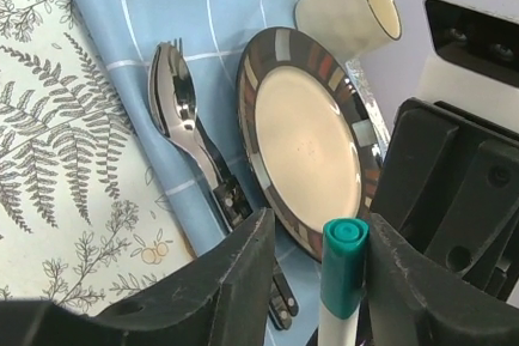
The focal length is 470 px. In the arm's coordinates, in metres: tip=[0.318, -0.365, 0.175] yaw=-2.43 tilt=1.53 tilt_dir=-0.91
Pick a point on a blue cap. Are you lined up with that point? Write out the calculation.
Blue cap: pixel (343, 260)
Spot straight below the gripper: (57, 309)
Error right in the picture: about -0.007 m (as if seen from straight overhead; perspective puts the point's pixel right of the landing spot)
Error up in the picture: about -0.019 m (as if seen from straight overhead; perspective puts the point's pixel above the landing spot)
Picture right, in the arm's axes = (cos(yaw), sin(yaw)) = (cos(-2.43), sin(-2.43)) = (-0.757, -0.653)
Picture up, in the arm's axes = (-sin(yaw), cos(yaw)) = (0.653, -0.757)
Move = error right * picture right + error up * picture up = -0.007 * (-0.757, -0.653) + (-0.019) * (0.653, -0.757) = (-0.007, 0.019) m
Goal = tip + move = (0.318, -0.365) + (-0.007, 0.019) = (0.311, -0.346) m
Length of the move = sqrt((-0.007)^2 + 0.019^2) = 0.02025 m
Lined up (within 0.02 m)? 0.02025 >= 0.02, so no
